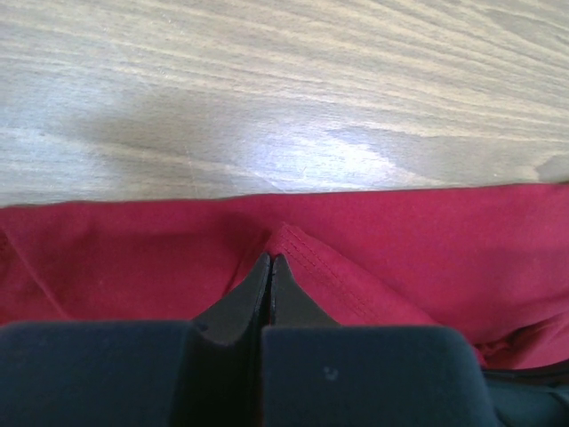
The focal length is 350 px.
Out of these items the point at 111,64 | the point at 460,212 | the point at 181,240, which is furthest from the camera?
the point at 460,212

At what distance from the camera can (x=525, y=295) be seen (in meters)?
0.287

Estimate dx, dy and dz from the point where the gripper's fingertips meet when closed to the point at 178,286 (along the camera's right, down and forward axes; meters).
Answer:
(-0.049, 0.016, 0.028)

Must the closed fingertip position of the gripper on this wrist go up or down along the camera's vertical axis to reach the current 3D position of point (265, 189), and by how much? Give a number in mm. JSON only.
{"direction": "up", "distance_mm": 34}

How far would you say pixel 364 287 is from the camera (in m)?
0.208

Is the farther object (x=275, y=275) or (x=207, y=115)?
(x=207, y=115)

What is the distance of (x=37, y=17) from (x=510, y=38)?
10.86 inches

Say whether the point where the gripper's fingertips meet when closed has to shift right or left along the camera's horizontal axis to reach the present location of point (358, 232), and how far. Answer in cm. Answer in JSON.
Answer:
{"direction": "right", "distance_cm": 5.0}

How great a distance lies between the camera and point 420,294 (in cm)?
24.4

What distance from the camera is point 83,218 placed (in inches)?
6.06

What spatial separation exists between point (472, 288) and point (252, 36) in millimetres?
234

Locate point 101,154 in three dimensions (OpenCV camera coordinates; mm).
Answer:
(-83, -29, 156)

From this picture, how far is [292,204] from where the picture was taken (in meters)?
0.195

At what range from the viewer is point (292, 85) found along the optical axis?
0.184 metres

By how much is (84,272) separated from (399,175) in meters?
0.184

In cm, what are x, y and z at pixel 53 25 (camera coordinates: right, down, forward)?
(-9.5, -7.9, 14.1)

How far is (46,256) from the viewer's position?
0.491 feet

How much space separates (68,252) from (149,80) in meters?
0.085

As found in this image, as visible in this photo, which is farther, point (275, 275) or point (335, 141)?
point (335, 141)

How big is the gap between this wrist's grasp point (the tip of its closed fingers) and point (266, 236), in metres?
0.042

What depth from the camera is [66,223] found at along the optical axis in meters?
0.151

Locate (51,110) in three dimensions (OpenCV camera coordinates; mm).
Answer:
(-100, -45, 145)

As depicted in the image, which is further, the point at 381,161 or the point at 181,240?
the point at 381,161

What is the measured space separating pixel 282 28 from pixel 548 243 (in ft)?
0.899

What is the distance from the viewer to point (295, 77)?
0.184m

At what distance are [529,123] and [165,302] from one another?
0.928 ft

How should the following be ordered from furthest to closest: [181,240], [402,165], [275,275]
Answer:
[402,165] → [181,240] → [275,275]
